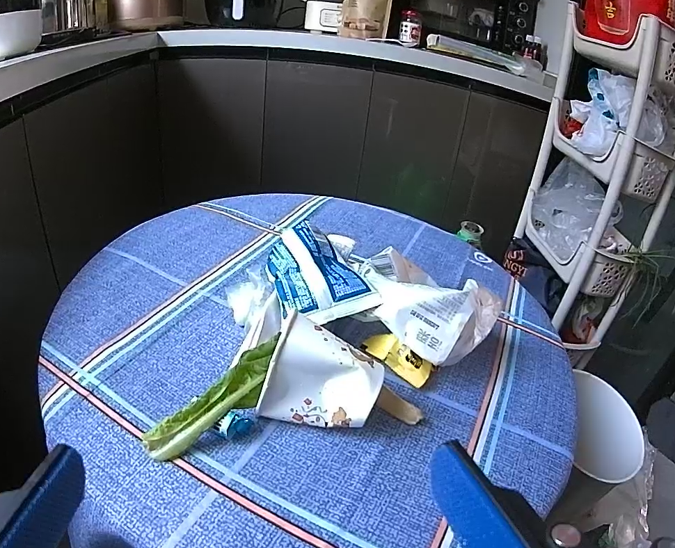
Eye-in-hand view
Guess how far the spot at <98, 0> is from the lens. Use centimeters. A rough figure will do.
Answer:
92 centimeters
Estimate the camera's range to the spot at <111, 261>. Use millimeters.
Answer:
445 millimeters
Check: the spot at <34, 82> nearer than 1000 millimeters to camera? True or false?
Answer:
true
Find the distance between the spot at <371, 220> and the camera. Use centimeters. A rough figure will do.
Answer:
62 centimeters
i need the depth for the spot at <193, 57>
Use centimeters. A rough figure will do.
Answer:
106 centimeters
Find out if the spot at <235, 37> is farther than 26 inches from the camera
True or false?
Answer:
true
